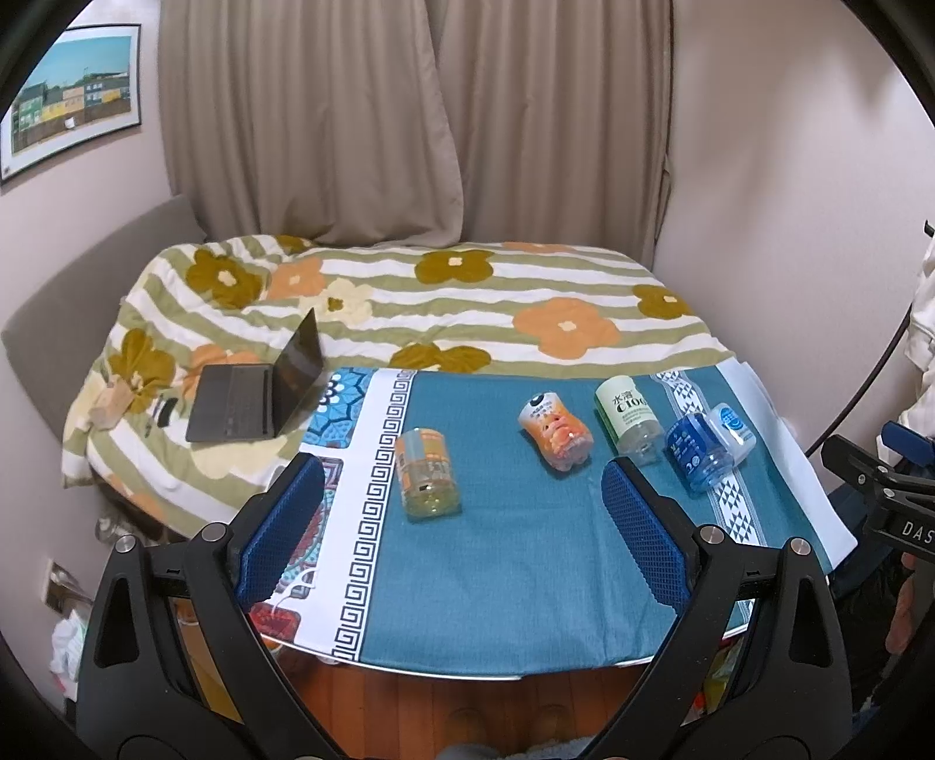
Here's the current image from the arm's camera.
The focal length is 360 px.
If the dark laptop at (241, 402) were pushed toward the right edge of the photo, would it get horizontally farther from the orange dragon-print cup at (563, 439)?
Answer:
No.
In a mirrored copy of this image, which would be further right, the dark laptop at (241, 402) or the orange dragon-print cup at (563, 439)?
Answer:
The dark laptop.
